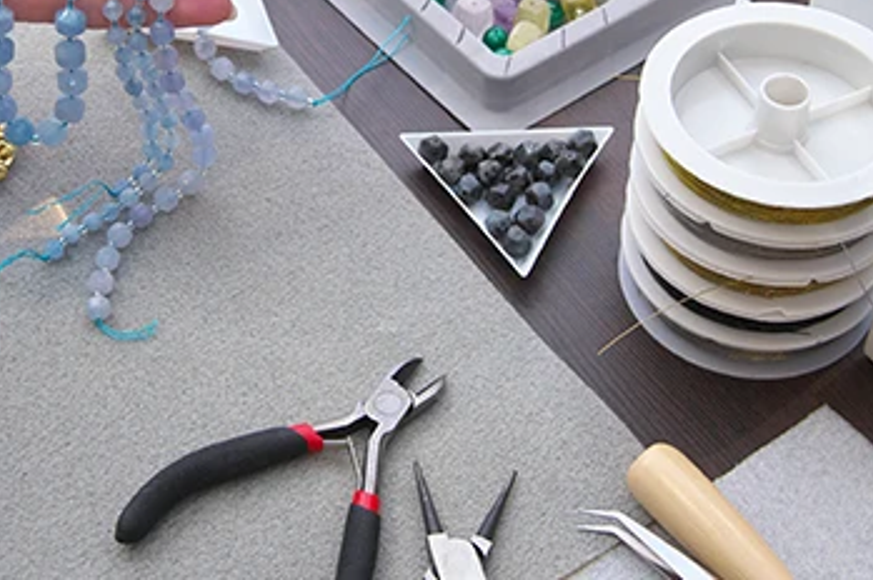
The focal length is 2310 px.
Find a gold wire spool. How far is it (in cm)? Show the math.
Position in the image: (764, 208)
Edges: (664, 158), (869, 206)
Span in pixels = √((869 - 664)² + (206 - 158)²) = 211 px
True span ≈ 6.0 cm
Depth = focal length · true span / span in pixels = 2310 · 6.0 / 211 = 65.7 cm
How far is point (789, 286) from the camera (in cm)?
67.5
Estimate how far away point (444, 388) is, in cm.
70.1
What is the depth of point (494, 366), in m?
0.707
